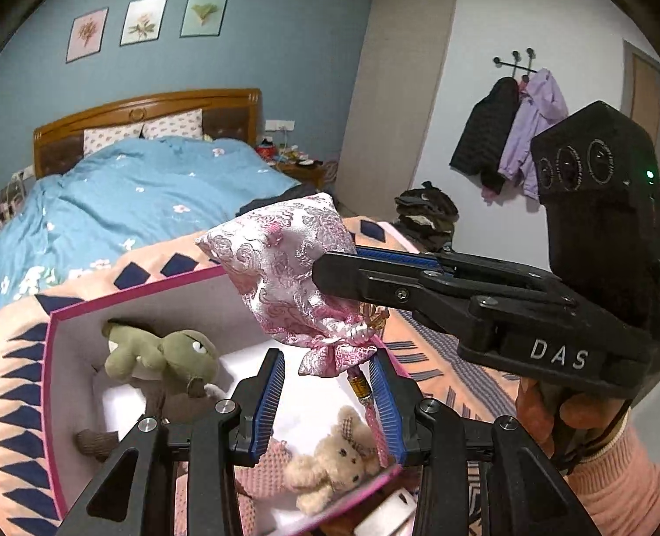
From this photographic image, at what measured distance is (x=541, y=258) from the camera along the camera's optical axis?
104.4 centimetres

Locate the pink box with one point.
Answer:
[64,373]

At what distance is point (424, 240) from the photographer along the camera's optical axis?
1.427m

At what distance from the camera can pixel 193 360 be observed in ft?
0.683

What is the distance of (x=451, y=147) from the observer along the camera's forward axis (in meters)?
1.346

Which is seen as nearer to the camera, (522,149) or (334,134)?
(522,149)

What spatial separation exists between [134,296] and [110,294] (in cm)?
2.4

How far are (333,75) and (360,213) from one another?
1.115 meters

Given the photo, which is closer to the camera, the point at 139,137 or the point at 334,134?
the point at 139,137

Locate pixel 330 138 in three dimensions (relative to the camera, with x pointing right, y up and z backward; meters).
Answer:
(0.008, 1.030, -1.999)

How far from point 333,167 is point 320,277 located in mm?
2226

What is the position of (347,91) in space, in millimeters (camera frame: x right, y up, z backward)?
(132, 1376, -1797)

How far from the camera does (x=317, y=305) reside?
0.375 feet

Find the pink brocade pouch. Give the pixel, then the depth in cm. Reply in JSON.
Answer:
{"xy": [291, 276], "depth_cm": 11.6}

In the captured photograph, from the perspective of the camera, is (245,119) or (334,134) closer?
(245,119)

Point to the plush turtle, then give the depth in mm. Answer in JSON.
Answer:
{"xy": [165, 355], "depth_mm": 198}

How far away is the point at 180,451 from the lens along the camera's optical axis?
57mm

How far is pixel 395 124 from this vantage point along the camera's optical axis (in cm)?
160.4

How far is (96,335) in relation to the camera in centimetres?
18.8

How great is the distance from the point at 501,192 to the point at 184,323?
1.452 metres
